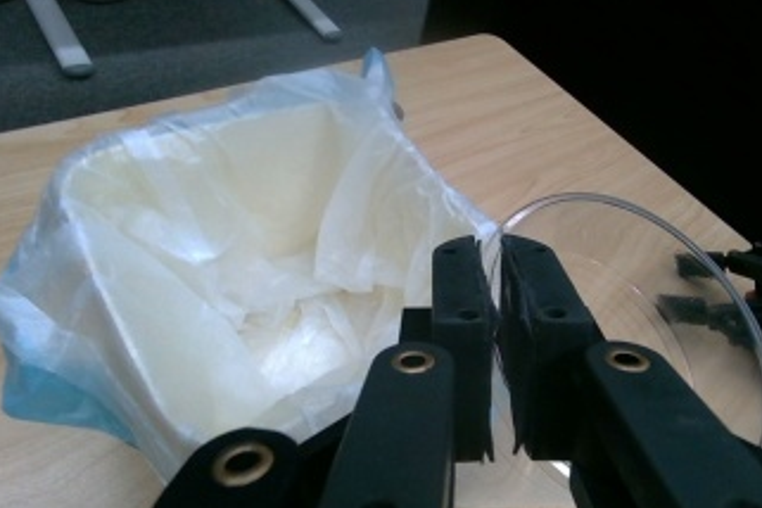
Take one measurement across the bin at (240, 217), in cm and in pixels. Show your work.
Physical size ~ 19.8 cm
Edges: (6, 359), (462, 195)
Apparent size = sqrt((462 - 6)**2 + (359 - 195)**2) = 485 px
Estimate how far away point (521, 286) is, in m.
0.092
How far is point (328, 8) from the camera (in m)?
1.891
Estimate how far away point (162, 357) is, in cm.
19.1
